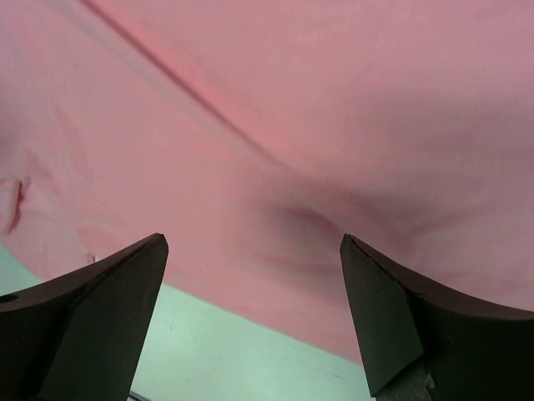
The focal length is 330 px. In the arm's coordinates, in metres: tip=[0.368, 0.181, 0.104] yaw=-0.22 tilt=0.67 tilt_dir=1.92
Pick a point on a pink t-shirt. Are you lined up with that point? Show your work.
Pink t-shirt: pixel (247, 129)
Going straight down, the gripper lands at: (309, 190)
Error right in the picture ≈ -0.046 m
Error up in the picture ≈ 0.040 m
Picture right, in the arm's axes = (cos(yaw), sin(yaw)) = (cos(-0.22), sin(-0.22)) = (0.976, -0.218)
Picture up, in the arm's axes = (-sin(yaw), cos(yaw)) = (0.218, 0.976)
Move = error right × picture right + error up × picture up = -0.046 × (0.976, -0.218) + 0.040 × (0.218, 0.976) = (-0.036, 0.049) m
Target = tip + move = (0.368, 0.181) + (-0.036, 0.049) = (0.332, 0.230) m
Length of the move = √((-0.036)² + 0.049²) = 0.061 m
Lined up (within 0.02 m)? 0.061 ≥ 0.02, so no
